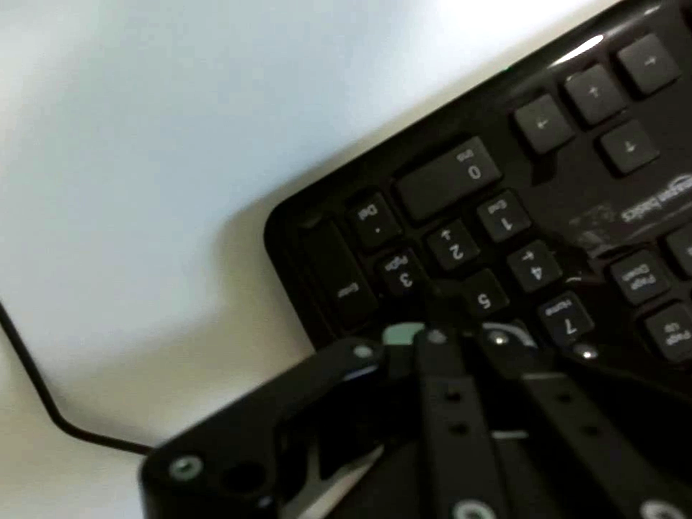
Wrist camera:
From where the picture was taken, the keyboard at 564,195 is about 17.5 cm away.
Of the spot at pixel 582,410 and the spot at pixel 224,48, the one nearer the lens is the spot at pixel 582,410.
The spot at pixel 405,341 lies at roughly 14.6 cm from the camera.
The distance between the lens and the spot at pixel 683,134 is 17.2 cm.
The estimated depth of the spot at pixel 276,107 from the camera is 20.4 cm.
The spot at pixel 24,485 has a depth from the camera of 21.6 cm.
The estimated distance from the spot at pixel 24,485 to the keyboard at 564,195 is 23.8 cm.
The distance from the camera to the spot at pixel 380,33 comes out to 20.0 cm.
